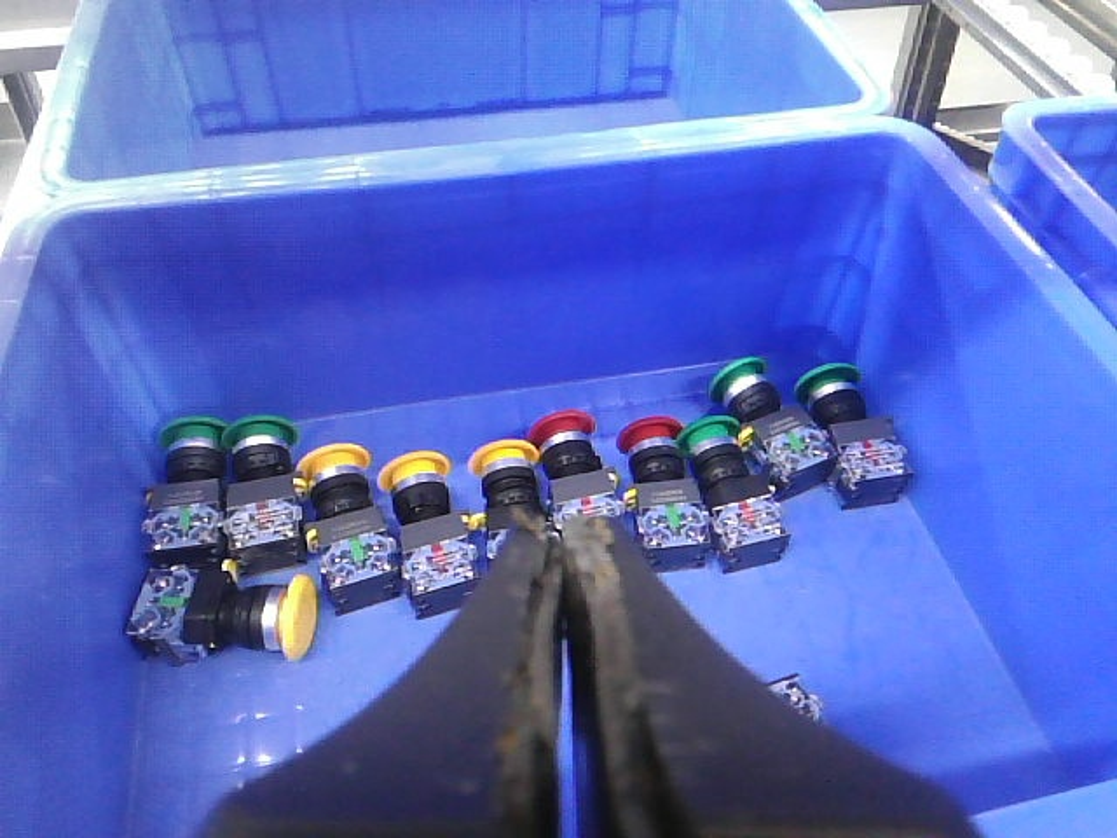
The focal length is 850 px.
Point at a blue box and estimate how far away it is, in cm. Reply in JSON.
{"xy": [177, 88], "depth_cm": 62.8}
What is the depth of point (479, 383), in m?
0.500
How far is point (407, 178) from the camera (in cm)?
39.2
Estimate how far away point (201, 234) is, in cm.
38.9
